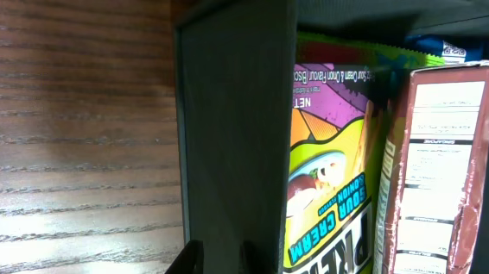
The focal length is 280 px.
lateral correction for the brown box at [433, 177]: right
sensor-to-brown box at [433, 177] distance: 12.3 cm
